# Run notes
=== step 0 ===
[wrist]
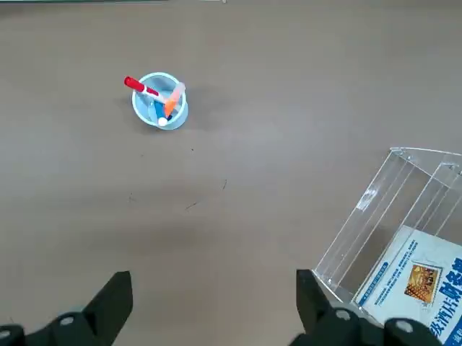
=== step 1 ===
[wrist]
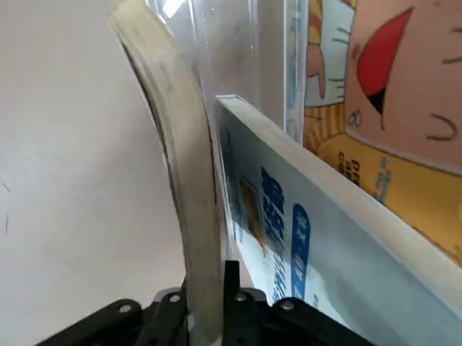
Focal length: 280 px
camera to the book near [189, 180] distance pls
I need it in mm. Around 96 millimeters.
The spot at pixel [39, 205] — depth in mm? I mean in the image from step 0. Around 567 millimeters.
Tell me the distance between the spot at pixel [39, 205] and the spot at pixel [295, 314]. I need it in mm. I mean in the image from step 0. Around 585 millimeters.
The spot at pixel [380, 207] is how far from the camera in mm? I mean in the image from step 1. Around 104 millimeters.
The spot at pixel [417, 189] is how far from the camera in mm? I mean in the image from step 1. Around 87 millimeters.
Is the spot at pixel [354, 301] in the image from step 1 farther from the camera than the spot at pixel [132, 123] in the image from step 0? Nope.
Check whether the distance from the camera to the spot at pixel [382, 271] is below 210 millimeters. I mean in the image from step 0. Nope.
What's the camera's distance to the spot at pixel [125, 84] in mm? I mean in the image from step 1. Around 324 millimeters.
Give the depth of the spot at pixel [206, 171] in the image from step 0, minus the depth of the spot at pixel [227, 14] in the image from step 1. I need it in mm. 290 millimeters.
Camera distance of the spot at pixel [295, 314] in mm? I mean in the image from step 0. Around 602 millimeters.
